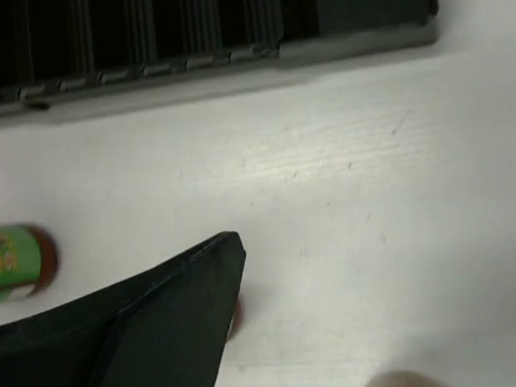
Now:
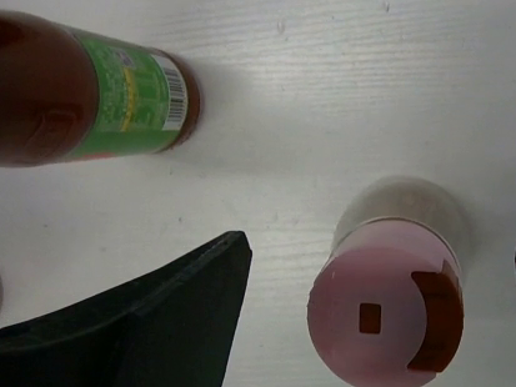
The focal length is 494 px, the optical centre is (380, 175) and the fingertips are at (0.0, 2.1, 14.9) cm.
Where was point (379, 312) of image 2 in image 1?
out of view
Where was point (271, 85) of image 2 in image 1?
[295, 297]
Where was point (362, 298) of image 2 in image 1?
out of view
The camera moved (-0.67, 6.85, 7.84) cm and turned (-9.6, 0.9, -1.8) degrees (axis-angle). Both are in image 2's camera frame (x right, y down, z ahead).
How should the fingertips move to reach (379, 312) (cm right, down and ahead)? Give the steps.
In image 1: out of view, so can't triangulate
Estimated depth: about 14.1 cm
Right of the camera = (x - centre x) * depth / focal length = (379 - 380) * 14.1 / 494 = 0.0 cm
Down from the camera = (y - centre y) * depth / focal length = (312 - 175) * 14.1 / 494 = 3.9 cm
Offset = (right, down, depth) - fingertips = (0.0, 3.9, 14.1) - (0.0, 2.1, 14.9) = (0.0, 1.8, -0.8) cm
If I closed now, would that point be between the fingertips? yes
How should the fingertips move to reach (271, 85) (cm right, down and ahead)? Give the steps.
In image 1: (295, 297)
Lens distortion: small
With the camera's turn undone = (295, 297) rotated by (9.6, -0.9, 1.8) degrees = (287, 209)
Parallax in y = 209 - 85 = 124 px
Pixels from centre = 209 - 175 = 34 px
Depth = (focal length * move down - pixels from centre * move ahead) / parallax = (494 * 6.85 - 34 * 7.84) / 124 = (3383.9 - 266.56) / 124 = 3117.34 / 124 = 25.1 cm
Right of the camera = (x - centre x) * depth / focal length = (271 - 380) * 25.1 / 494 = -5.5 cm
Down from the camera = (y - centre y) * depth / focal length = (85 - 175) * 25.1 / 494 = -4.6 cm
Offset = (right, down, depth) - fingertips = (-5.5, -4.6, 25.1) - (0.0, 2.1, 14.9) = (-5.5, -6.7, 10.2) cm
If I closed now, would that point be between the fingertips? no
